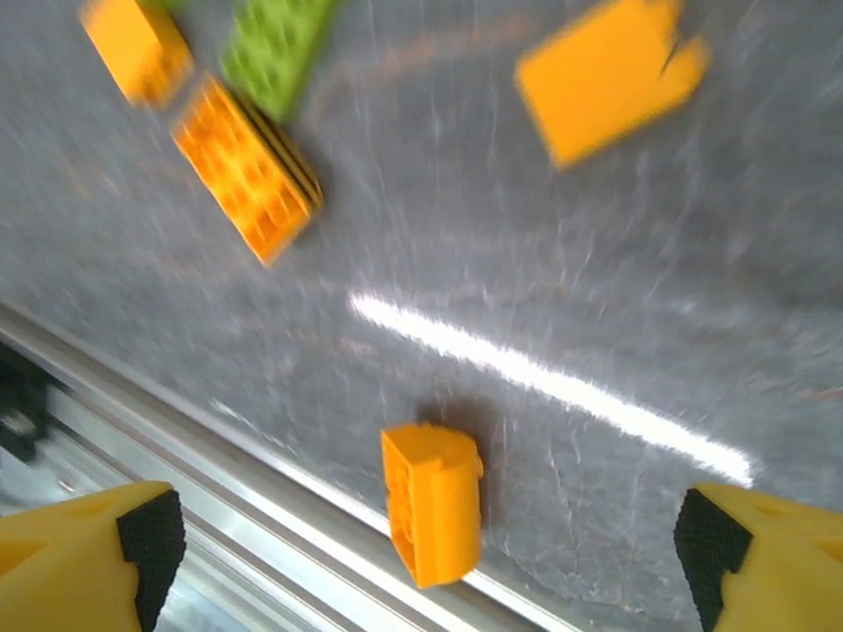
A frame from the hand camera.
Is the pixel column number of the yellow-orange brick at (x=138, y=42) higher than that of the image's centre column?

no

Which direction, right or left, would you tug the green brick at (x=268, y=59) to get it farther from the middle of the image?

left

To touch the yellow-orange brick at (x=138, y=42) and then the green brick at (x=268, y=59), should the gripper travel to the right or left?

right

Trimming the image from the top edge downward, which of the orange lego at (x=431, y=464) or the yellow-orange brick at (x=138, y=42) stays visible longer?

the orange lego

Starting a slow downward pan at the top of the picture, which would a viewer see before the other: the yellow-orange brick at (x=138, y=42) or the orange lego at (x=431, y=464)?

the yellow-orange brick

